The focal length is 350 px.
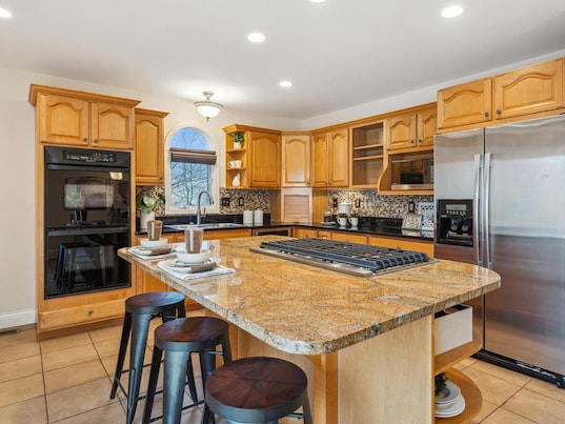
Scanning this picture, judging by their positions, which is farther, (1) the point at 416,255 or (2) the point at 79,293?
(2) the point at 79,293

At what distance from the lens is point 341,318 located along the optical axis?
1006 millimetres

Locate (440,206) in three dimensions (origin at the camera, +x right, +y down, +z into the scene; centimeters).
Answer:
(143, -5, 311)

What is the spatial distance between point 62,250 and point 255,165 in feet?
8.33

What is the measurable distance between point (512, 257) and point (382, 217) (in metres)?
2.14

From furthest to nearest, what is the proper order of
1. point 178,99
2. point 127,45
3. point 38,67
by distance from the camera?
1. point 178,99
2. point 38,67
3. point 127,45

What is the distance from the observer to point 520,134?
2.57m

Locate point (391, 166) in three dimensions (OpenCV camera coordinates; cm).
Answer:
(135, -56, 423)

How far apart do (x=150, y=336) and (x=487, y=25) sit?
12.7 ft

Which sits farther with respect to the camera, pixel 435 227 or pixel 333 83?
pixel 333 83

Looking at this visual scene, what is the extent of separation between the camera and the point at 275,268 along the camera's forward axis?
5.65 feet

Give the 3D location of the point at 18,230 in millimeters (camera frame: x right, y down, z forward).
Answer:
(-2679, 191, 3658)

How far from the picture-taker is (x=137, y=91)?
14.0ft

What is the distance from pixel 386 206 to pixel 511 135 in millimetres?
2110

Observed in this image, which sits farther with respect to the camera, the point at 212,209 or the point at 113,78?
the point at 212,209

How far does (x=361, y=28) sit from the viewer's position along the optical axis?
265 cm

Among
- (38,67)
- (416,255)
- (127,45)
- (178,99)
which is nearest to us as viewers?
(416,255)

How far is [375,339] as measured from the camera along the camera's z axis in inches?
53.6

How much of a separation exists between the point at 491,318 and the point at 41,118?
4.25 metres

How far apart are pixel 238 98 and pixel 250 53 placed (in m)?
1.46

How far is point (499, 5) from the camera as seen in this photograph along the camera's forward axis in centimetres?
229

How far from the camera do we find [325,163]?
16.4 ft

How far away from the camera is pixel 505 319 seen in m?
2.64
